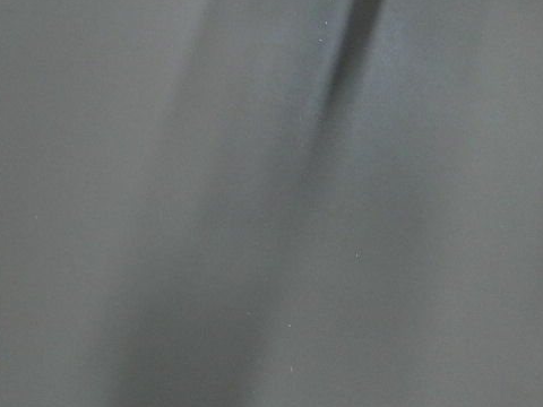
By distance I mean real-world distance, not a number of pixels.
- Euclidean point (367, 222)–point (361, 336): 8.8 centimetres.
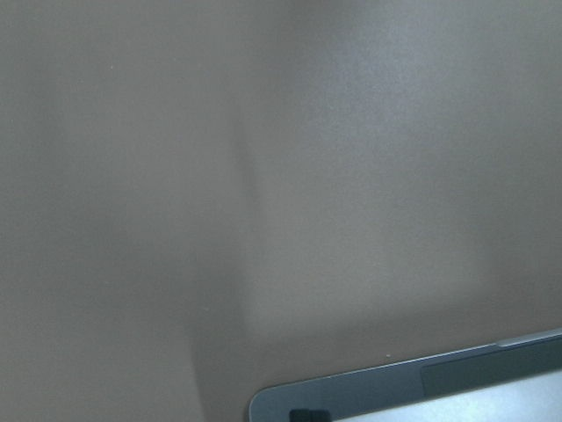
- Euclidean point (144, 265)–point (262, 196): 6.9 centimetres.
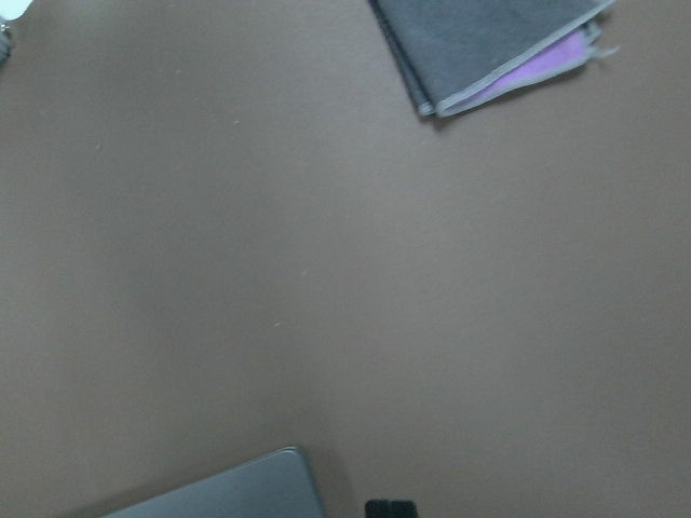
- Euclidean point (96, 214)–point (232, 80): 13.1 centimetres.
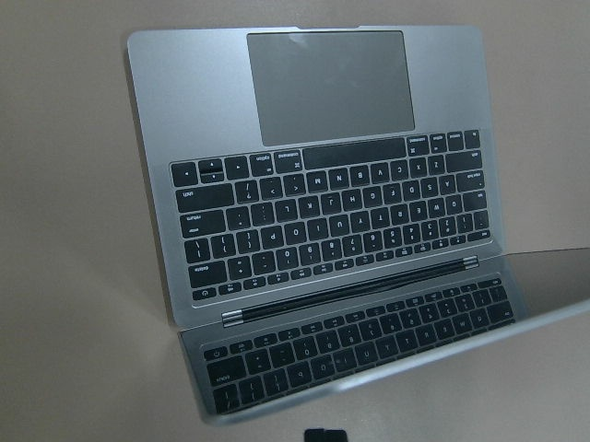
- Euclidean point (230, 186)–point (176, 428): 18.5 centimetres.
